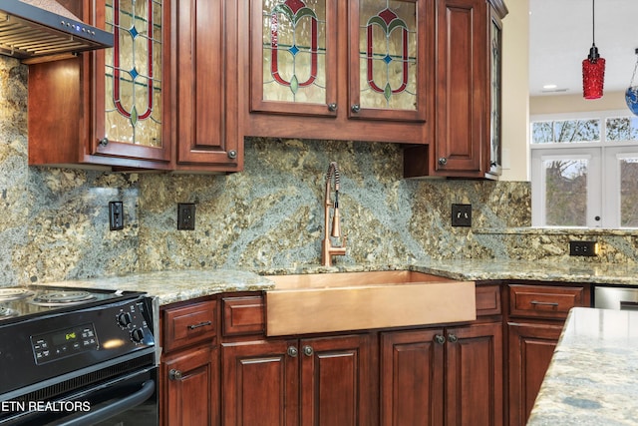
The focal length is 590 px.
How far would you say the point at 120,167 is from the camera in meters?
2.31

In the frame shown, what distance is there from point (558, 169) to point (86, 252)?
278 inches

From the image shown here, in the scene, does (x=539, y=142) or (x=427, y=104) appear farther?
(x=539, y=142)

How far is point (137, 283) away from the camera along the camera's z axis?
2.20 m

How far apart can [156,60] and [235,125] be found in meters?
0.41

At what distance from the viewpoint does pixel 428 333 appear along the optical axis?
245 cm

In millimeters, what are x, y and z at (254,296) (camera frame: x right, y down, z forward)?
(-241, 314, 2217)

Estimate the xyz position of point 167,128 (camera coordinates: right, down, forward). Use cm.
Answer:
(-60, -34, 234)

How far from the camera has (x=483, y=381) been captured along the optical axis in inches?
99.7

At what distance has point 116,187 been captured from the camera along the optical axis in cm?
255

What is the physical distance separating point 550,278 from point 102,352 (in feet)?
5.90

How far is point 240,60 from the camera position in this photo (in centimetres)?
249

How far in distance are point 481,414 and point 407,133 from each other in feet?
4.26

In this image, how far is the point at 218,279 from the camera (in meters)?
2.30

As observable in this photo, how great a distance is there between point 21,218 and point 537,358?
2106mm

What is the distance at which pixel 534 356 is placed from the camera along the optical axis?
250 cm

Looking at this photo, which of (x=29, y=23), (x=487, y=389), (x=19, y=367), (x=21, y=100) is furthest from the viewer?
(x=487, y=389)

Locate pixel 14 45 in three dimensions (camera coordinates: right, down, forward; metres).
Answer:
(-1.00, -0.55, 1.94)

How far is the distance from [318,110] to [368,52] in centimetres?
38

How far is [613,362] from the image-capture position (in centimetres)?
96

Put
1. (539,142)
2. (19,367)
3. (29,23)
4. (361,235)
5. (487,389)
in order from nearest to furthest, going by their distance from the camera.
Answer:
(19,367) < (29,23) < (487,389) < (361,235) < (539,142)

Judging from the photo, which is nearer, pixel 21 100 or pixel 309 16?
pixel 21 100

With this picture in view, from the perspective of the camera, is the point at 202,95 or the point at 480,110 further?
the point at 480,110
